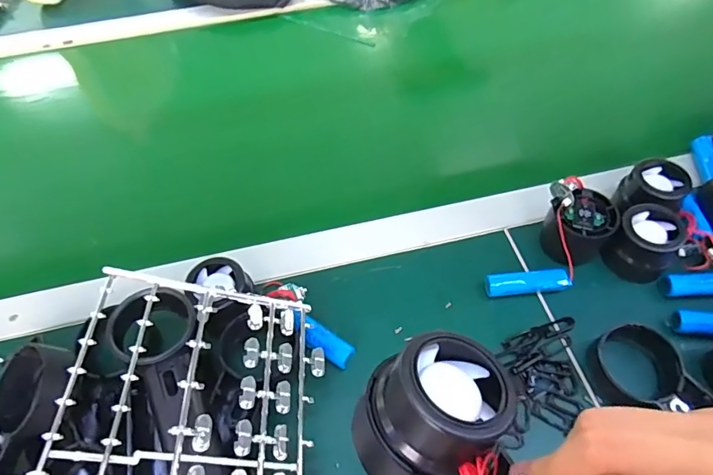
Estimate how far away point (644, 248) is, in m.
0.380
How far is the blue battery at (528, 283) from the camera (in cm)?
40.9
